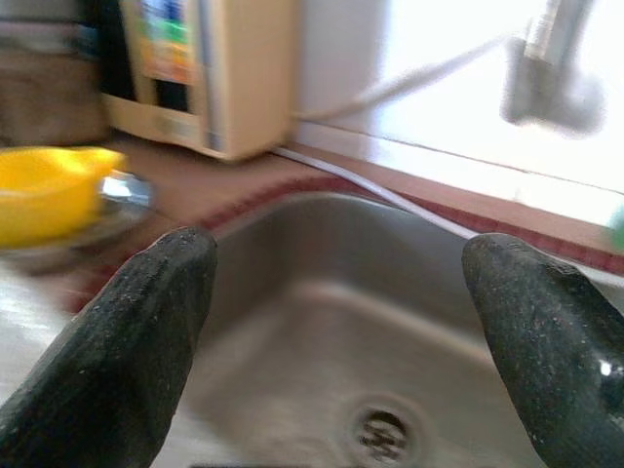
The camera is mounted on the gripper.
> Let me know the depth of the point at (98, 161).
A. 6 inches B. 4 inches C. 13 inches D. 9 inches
C
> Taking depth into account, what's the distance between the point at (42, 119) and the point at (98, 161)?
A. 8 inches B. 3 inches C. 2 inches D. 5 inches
A
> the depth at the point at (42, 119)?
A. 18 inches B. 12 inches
A
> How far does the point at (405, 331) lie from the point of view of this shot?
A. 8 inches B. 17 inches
B
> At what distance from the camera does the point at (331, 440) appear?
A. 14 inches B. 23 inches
A
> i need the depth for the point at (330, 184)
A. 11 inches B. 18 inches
B
